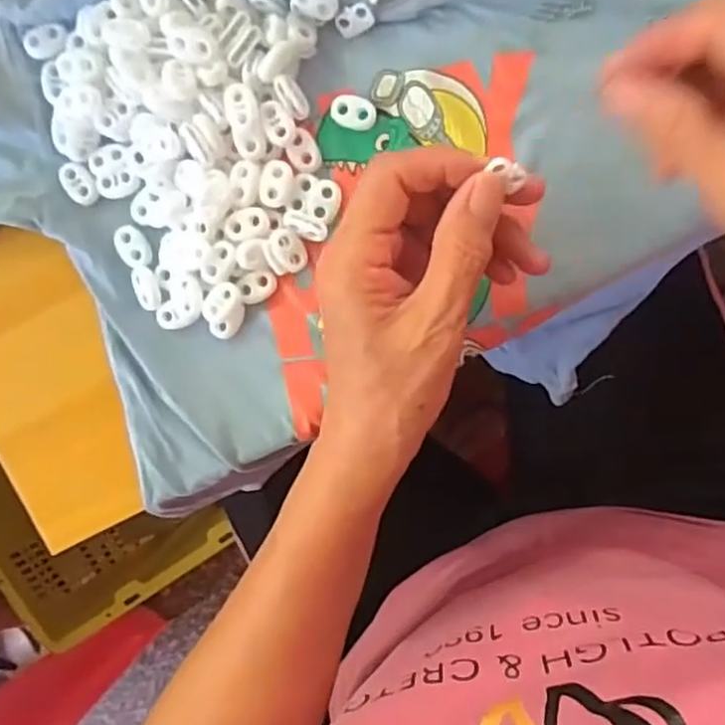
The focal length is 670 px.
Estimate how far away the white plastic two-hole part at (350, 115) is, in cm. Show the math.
Opposite edges: (328, 113), (377, 113)
True size ≈ 2.4 cm
Size in the image = 377 − 328 = 49 px
Depth = focal length × true size / size in the image = 670 × 2.4 / 49 = 32.8 cm
